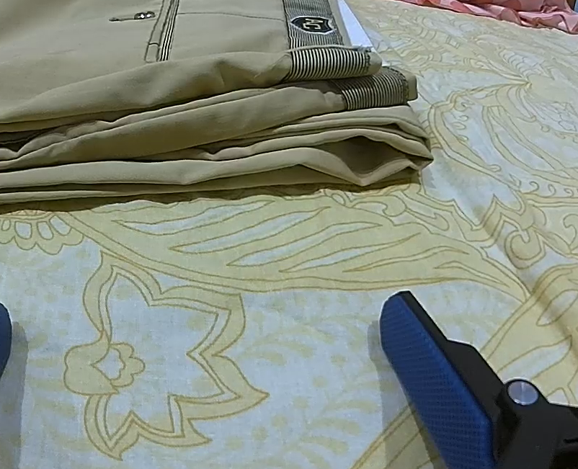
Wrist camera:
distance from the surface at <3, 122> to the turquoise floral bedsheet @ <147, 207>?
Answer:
no turquoise floral bedsheet visible
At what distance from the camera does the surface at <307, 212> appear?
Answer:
152 mm
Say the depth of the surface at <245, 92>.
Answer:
156 mm
